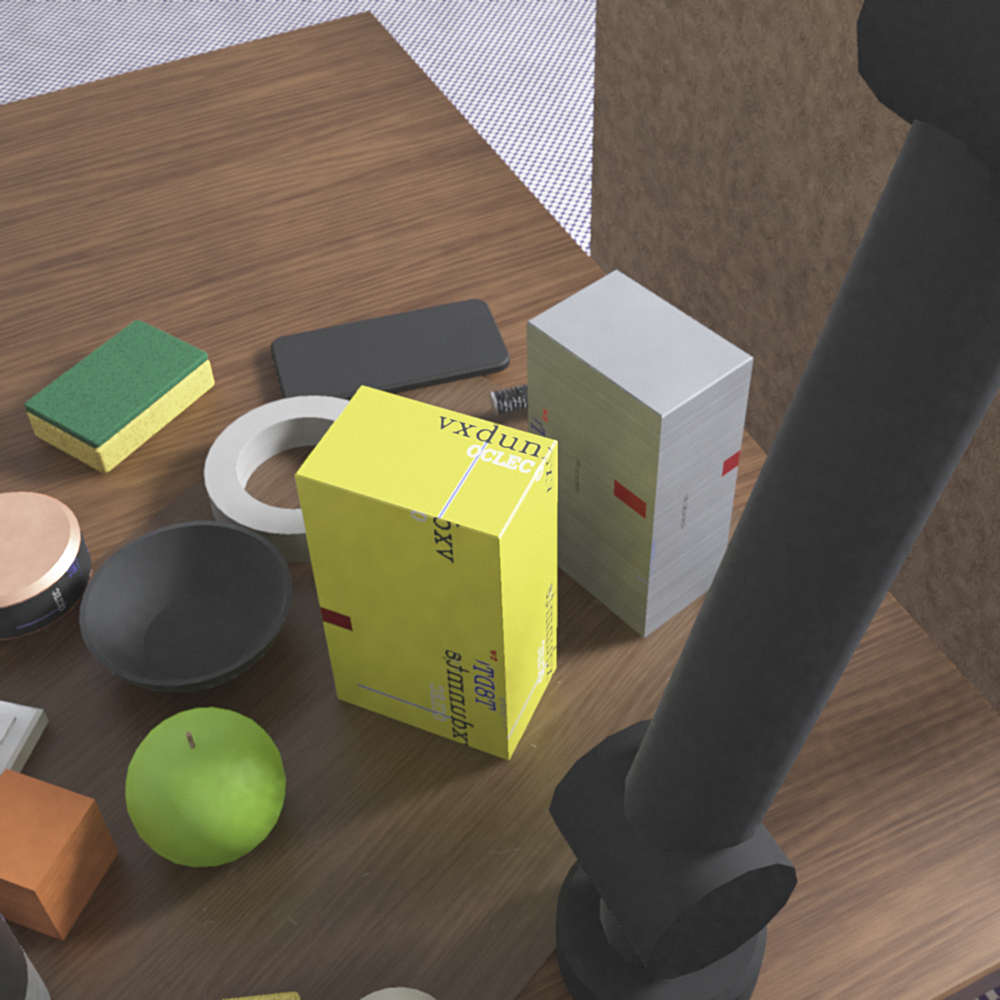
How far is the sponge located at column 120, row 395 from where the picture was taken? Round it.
I'd say 85 cm.
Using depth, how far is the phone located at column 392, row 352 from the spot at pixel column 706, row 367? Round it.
The distance is about 30 cm.
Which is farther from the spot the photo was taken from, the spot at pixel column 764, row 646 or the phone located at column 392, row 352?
The phone located at column 392, row 352, it's more distant.
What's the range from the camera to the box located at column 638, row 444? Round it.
Looks like 65 cm.
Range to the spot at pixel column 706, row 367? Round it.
The camera is 64 cm from the spot at pixel column 706, row 367.
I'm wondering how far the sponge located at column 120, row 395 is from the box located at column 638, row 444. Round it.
Around 36 cm, point to point.
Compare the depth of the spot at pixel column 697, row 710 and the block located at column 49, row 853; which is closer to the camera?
The closer one is the spot at pixel column 697, row 710.
